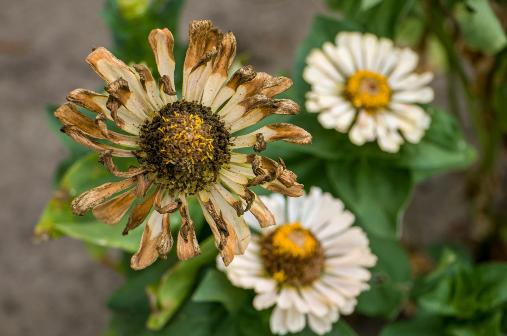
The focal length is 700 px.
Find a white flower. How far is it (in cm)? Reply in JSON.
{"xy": [369, 90], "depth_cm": 21.1}
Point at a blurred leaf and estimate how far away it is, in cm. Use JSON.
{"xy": [177, 285], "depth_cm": 20.9}
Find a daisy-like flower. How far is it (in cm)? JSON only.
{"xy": [184, 142], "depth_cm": 16.1}
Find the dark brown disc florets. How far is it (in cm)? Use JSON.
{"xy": [184, 147], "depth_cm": 16.1}
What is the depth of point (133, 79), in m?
0.159
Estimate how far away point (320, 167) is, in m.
0.233
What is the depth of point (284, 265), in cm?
19.8
